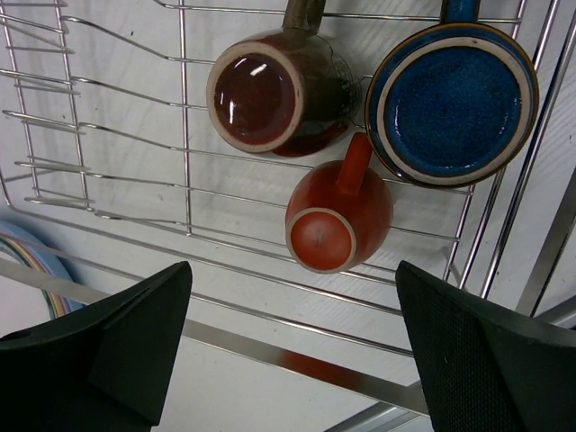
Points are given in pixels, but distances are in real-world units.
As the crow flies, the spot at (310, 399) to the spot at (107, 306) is 29 centimetres.
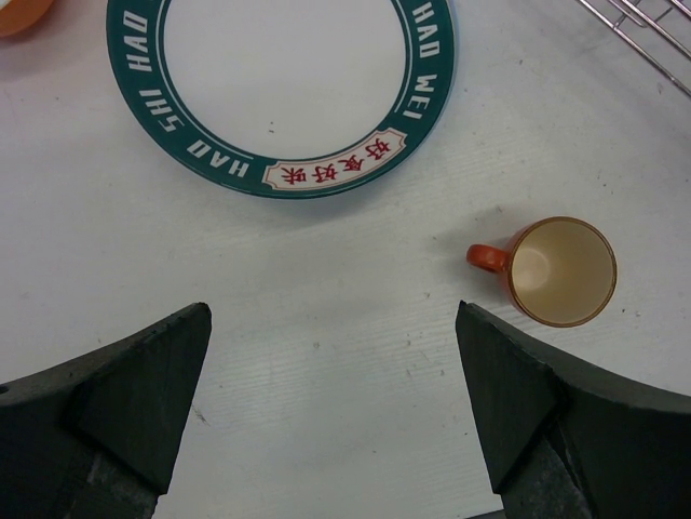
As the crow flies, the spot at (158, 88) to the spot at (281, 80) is 7 centimetres.
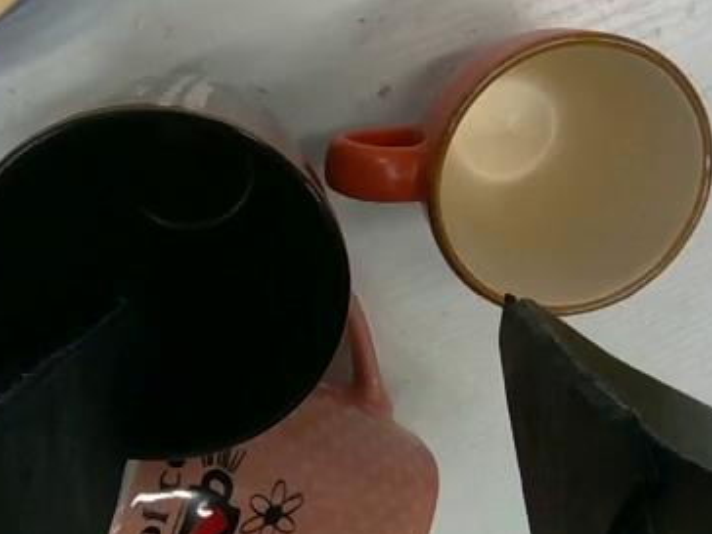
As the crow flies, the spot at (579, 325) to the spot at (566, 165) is 6 centimetres.
